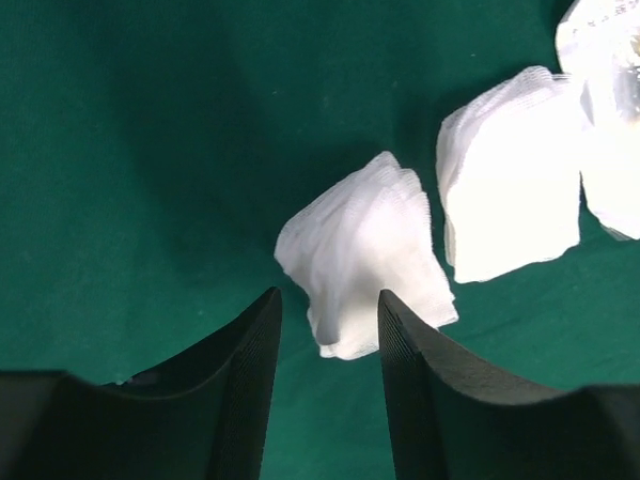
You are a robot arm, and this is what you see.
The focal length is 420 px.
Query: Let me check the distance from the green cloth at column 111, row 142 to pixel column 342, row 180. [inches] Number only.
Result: 2.8
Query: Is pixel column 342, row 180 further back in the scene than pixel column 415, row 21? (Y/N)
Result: Y
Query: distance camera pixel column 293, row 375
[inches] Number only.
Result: 7.7
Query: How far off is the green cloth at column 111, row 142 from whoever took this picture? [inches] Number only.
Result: 4.8
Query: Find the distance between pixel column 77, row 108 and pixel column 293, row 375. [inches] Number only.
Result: 5.5
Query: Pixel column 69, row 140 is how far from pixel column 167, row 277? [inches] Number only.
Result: 2.2
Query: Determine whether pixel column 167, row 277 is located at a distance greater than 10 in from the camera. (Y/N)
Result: N
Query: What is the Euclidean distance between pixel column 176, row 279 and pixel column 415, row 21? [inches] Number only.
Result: 4.6
